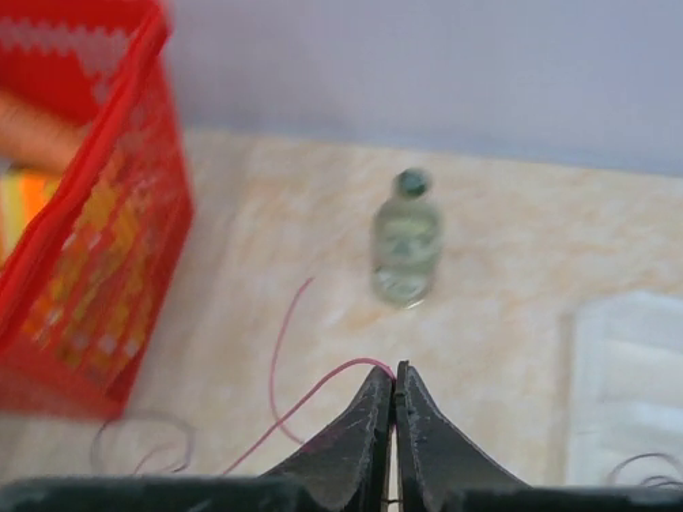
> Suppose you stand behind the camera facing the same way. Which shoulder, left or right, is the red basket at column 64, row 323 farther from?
Right.
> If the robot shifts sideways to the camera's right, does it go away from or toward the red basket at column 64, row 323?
Away from.
